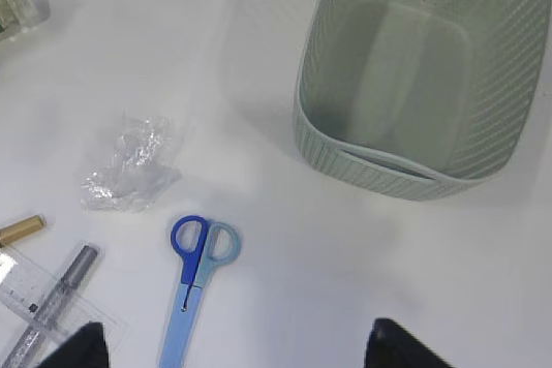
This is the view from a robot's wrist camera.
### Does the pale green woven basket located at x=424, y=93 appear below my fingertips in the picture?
No

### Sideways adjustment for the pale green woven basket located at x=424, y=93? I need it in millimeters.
Right: 169 millimetres

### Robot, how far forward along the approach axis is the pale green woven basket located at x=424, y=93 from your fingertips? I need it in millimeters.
341 millimetres

